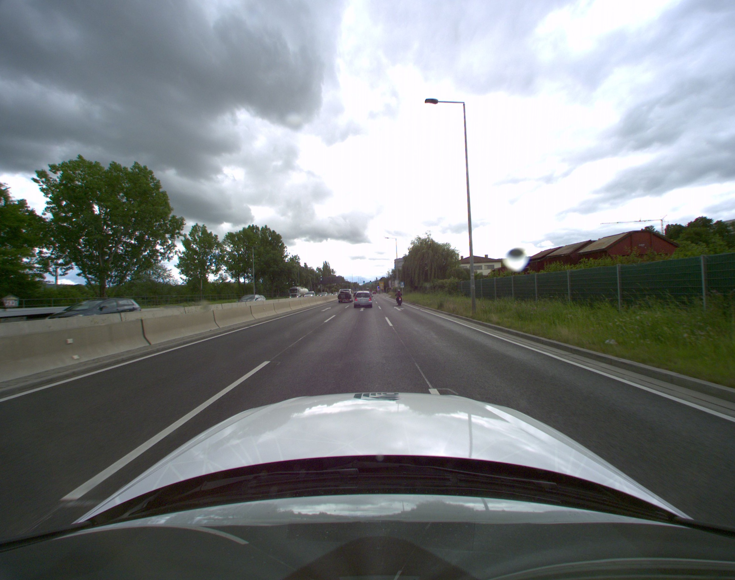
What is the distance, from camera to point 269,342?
8458mm

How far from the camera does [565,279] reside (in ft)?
41.9

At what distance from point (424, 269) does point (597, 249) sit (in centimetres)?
3677

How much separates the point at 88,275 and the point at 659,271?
4923 cm

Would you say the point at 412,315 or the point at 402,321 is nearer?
the point at 402,321

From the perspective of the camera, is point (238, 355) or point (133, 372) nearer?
point (133, 372)

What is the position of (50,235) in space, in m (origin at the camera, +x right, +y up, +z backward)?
(-34.29, 5.55, -29.29)

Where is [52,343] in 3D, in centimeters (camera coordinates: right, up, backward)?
(-632, -107, -543)

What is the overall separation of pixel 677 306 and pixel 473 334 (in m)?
5.20

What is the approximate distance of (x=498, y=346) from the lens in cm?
729

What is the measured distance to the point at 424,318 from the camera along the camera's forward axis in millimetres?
15498

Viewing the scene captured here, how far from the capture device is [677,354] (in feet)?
17.3

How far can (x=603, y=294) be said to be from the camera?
10678mm

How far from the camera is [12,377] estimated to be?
4.68 m

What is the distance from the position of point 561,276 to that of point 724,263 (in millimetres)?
6002

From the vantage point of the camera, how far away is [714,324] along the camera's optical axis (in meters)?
6.01

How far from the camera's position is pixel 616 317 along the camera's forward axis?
7.63 meters

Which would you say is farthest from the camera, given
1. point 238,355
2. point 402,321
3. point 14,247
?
point 14,247

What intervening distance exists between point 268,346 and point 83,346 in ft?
12.5

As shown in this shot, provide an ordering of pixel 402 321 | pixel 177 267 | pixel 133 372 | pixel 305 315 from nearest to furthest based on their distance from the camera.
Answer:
1. pixel 133 372
2. pixel 402 321
3. pixel 305 315
4. pixel 177 267

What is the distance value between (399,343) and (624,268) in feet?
28.3

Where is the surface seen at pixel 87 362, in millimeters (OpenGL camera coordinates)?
(-6009, -1555, -5796)

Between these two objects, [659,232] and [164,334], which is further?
[659,232]
